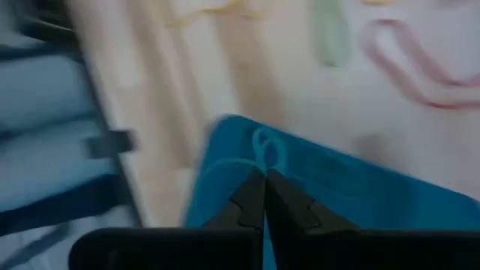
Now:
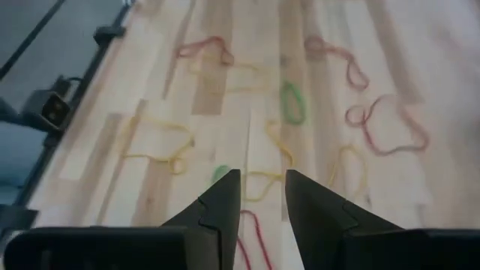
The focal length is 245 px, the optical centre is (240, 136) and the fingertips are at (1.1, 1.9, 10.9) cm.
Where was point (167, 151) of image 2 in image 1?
out of view
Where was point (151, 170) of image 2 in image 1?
[221, 28]
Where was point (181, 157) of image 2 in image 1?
out of view
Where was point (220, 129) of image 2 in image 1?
out of view
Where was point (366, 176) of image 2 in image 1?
out of view
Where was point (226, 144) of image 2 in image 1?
out of view
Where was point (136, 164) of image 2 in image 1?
[198, 29]
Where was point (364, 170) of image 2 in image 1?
out of view
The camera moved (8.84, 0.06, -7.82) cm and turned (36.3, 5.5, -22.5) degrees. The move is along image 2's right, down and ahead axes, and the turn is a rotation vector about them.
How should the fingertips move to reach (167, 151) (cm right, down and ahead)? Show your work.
Same point in image 1: out of view, so can't triangulate
Estimated depth: about 33.7 cm
Right of the camera = (x - centre x) * depth / focal length = (167 - 240) * 33.7 / 245 = -10.0 cm
Down from the camera = (y - centre y) * depth / focal length = (151 - 136) * 33.7 / 245 = 2.1 cm
From the fingertips = (right, down, depth) - fingertips = (-10.0, 2.1, 33.7) - (1.1, 1.9, 10.9) = (-11.1, 0.2, 22.8) cm
Would the fingertips close on that exact spot? no
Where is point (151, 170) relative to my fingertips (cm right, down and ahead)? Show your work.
Same point in image 1: (221, 28)
Lens distortion: small
With the camera's turn undone = (221, 28) rotated by (-36.3, -5.5, 22.5) degrees = (210, 183)
Shift in x = 210 - 151 = 59 px
Pixels from centre = 210 - 240 = -30 px
Depth = (focal length * move right - pixels from centre * move ahead) / shift = (245 * 8.84 - (-30) * (-7.82)) / 59 = (2165.8 - 234.6) / 59 = 1931.2 / 59 = 32.7 cm
Right of the camera = (x - centre x) * depth / focal length = (151 - 240) * 32.7 / 245 = -11.9 cm
Down from the camera = (y - centre y) * depth / focal length = (170 - 136) * 32.7 / 245 = 4.5 cm
From the fingertips = (right, down, depth) - fingertips = (-11.9, 4.5, 32.7) - (1.1, 1.9, 10.9) = (-13.0, 2.6, 21.8) cm
Would the fingertips close on that exact spot? no
